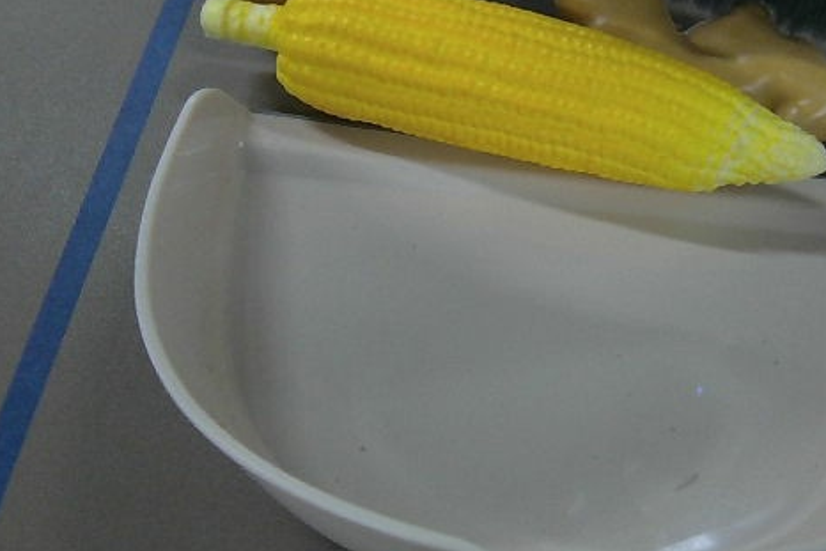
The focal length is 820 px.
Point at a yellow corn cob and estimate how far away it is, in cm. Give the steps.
Position in the image: (444, 66)
Edges: (499, 153), (532, 13)
Span in pixels = sqrt((532 - 499)^2 + (153 - 13)^2) = 144 px
True span ≈ 4.4 cm
Distance from the camera = focal length * true span / span in pixels = 820 * 4.4 / 144 = 25.1 cm
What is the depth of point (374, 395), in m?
0.25
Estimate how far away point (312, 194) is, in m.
0.27
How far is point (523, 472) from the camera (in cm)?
24.1
